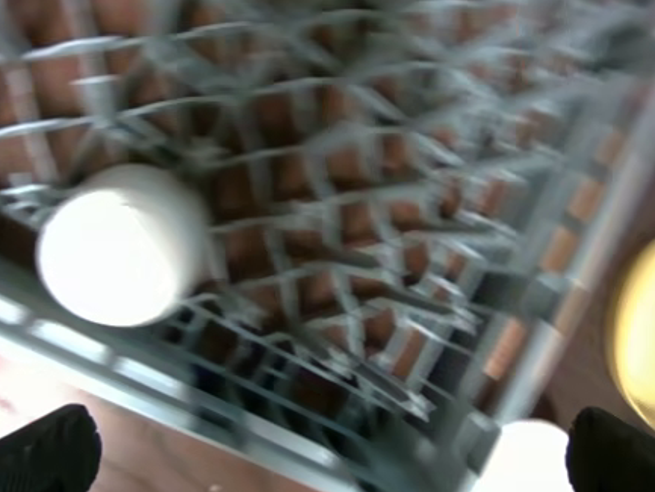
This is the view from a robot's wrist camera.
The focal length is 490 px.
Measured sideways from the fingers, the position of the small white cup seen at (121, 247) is 0.081 metres left.
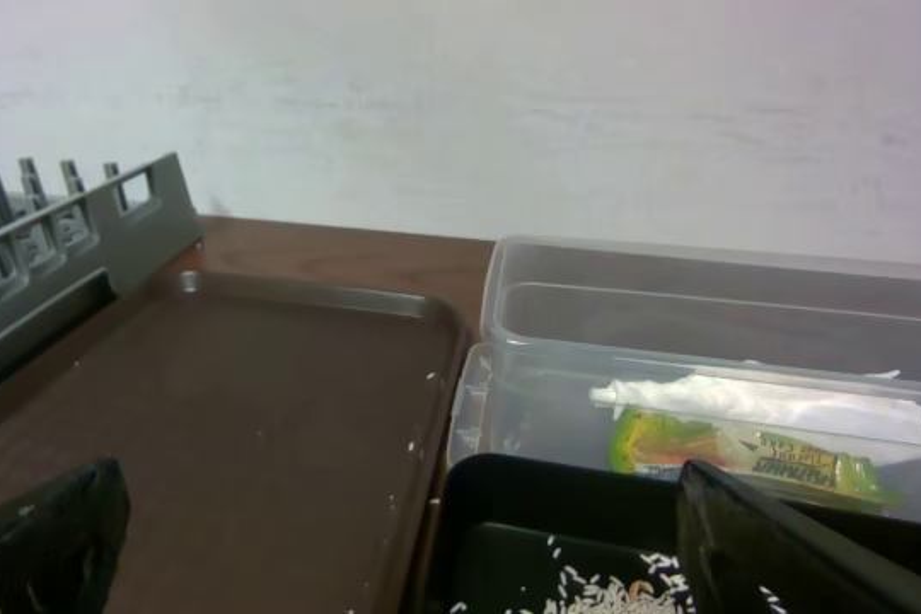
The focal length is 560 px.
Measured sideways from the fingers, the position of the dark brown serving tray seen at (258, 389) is 0.096 metres left.
